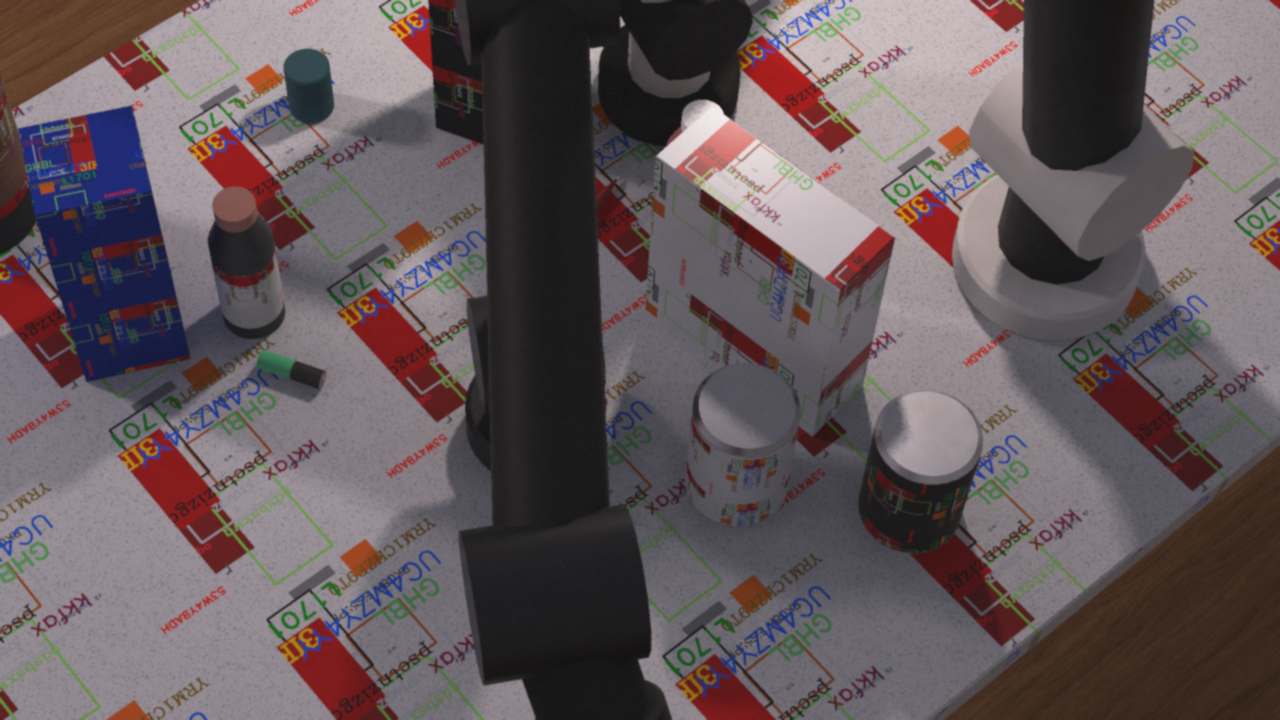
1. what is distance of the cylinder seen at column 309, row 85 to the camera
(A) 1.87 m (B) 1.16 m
A
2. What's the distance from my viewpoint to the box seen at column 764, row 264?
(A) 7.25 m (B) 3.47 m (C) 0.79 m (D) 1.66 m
D
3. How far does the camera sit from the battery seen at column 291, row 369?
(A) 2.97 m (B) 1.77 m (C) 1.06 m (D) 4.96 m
B
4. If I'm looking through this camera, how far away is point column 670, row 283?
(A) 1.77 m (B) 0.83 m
A
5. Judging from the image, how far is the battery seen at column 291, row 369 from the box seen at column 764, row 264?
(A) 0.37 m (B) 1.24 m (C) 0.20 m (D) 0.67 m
A
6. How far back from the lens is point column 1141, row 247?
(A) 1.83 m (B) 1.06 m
A
